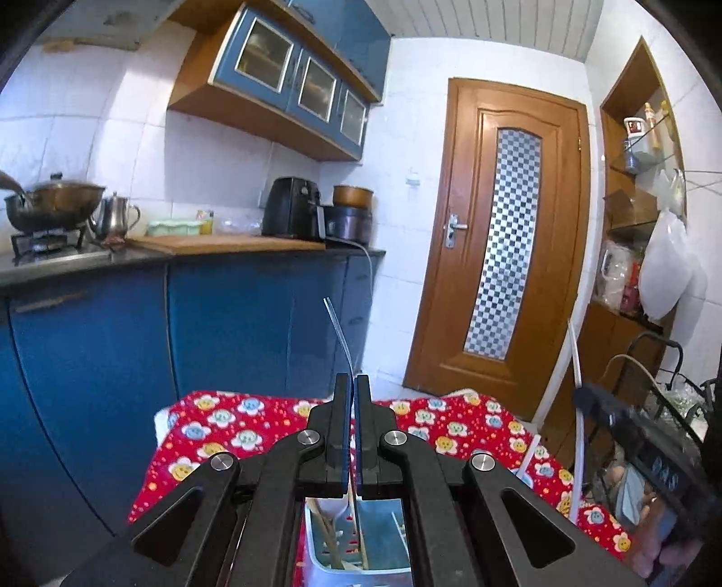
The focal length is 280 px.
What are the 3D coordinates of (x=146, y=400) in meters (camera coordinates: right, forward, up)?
(-0.484, 0.488, -0.210)

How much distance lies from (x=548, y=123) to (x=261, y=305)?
1.722m

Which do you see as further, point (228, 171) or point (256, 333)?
point (228, 171)

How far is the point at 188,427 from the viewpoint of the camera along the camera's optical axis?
0.309m

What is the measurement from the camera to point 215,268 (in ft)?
2.037

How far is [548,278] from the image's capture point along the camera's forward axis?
121.4cm

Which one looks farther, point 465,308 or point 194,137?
point 465,308

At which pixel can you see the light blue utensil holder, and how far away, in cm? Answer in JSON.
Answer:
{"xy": [316, 528], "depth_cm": 14.0}

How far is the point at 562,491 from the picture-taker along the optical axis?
25.0 cm

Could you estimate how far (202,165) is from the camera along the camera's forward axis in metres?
0.939

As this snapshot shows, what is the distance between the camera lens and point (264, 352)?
2.864ft

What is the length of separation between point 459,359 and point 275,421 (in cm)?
132.9

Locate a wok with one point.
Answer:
(54, 203)

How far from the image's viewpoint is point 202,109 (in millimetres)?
744

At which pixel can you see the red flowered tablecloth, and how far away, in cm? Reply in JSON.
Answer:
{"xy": [235, 434], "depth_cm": 33.0}

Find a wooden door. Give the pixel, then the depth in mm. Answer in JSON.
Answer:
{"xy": [506, 253], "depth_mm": 1299}

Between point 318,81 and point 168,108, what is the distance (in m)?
0.684

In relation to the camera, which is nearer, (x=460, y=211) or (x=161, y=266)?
(x=161, y=266)

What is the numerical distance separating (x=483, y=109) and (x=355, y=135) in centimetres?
77.3

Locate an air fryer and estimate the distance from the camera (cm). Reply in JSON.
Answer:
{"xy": [291, 208], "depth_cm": 111.7}

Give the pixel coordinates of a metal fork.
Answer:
(340, 332)

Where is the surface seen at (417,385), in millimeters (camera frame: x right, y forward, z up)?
(375, 1623, -461)

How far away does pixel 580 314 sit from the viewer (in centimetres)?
112.2
